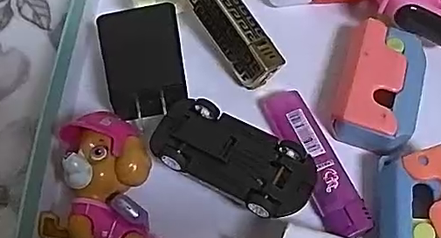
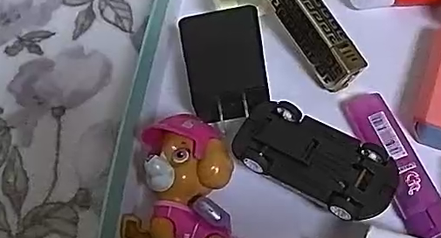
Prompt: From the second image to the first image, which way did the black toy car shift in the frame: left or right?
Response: Left

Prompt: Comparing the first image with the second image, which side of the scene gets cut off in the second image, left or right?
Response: Right

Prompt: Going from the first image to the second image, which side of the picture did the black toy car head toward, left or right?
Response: Right

